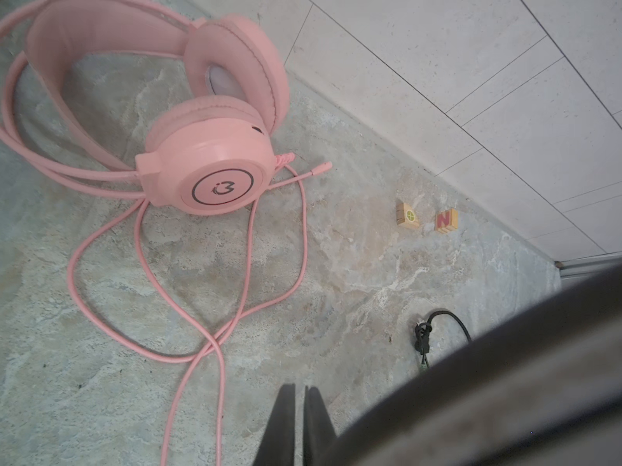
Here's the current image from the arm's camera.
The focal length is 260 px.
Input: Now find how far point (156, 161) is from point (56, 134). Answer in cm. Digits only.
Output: 11.5
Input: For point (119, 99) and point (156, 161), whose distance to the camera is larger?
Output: point (119, 99)
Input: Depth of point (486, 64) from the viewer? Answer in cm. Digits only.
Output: 35.5
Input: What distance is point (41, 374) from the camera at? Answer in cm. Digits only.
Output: 16.7
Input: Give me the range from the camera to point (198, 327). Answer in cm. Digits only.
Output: 20.9
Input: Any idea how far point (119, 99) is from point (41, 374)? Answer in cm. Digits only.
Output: 22.8
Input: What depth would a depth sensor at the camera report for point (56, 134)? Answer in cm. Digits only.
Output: 21.3
